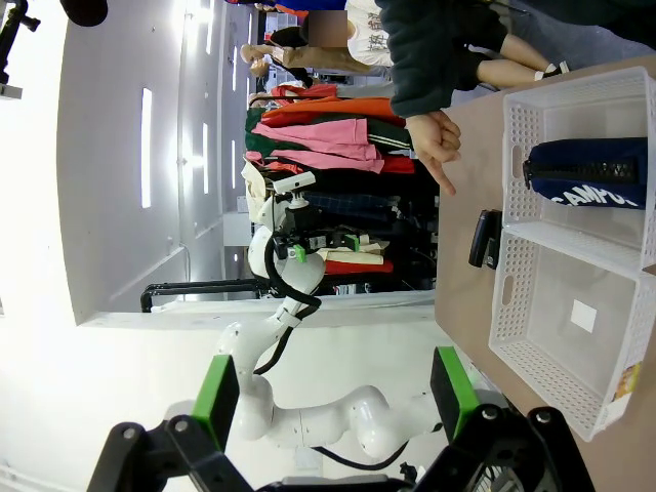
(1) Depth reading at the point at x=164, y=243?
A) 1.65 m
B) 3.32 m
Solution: B) 3.32 m
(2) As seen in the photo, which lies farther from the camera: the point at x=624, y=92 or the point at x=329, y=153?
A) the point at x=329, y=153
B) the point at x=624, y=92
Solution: A) the point at x=329, y=153
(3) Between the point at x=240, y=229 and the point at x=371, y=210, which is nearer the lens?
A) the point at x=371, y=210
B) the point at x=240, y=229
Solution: A) the point at x=371, y=210
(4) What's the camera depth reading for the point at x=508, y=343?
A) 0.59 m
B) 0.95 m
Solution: A) 0.59 m
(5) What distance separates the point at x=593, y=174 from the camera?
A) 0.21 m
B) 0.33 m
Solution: B) 0.33 m
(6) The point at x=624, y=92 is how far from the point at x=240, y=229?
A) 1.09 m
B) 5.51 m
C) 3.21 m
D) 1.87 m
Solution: B) 5.51 m
